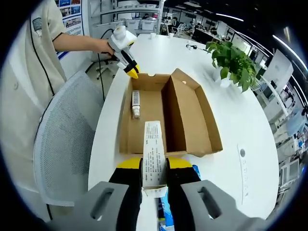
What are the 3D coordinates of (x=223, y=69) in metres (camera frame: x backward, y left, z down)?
(-0.392, -0.348, -0.225)

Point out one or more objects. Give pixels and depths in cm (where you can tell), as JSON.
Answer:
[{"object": "tube", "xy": [135, 102], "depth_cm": 35.3}, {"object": "long white printed carton", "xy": [153, 146]}, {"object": "box", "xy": [166, 115], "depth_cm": 36.5}, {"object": "grey mesh chair", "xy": [62, 144]}, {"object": "blue packet", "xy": [163, 206]}, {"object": "beige shirt", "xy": [28, 57]}]

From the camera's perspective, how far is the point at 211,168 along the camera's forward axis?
0.266m

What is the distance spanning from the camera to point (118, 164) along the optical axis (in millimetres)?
257

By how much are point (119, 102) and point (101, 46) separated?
0.225m

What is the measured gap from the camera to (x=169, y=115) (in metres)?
0.353

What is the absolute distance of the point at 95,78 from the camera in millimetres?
1592

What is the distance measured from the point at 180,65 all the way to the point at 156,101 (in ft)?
1.275

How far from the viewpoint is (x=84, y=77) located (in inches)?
11.24

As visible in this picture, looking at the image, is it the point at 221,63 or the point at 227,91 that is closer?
the point at 221,63

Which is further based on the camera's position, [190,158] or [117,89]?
[117,89]

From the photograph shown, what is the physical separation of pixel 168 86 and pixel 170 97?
0.181ft

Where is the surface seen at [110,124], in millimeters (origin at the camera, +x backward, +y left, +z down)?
(-326, 152, 38)

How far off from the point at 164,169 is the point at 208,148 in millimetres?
247

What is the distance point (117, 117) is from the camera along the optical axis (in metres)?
0.347

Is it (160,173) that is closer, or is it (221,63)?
(160,173)

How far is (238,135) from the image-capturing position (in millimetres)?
347

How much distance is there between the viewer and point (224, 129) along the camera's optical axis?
14.09 inches
